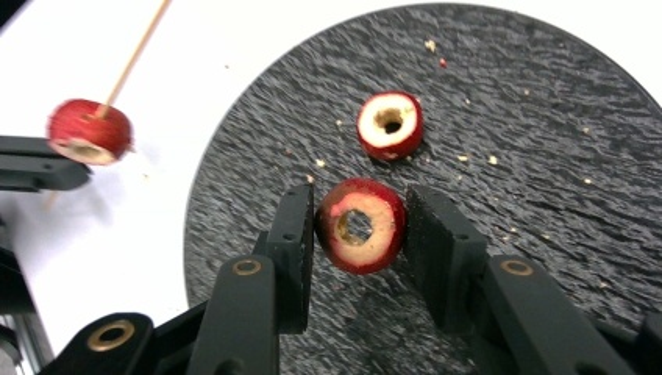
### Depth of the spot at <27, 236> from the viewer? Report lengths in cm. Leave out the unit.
25.0

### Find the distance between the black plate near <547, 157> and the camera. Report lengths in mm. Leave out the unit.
137

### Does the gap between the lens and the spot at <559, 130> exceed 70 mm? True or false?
true

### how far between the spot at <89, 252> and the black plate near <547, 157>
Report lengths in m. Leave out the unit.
0.270

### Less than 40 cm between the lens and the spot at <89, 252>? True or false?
true

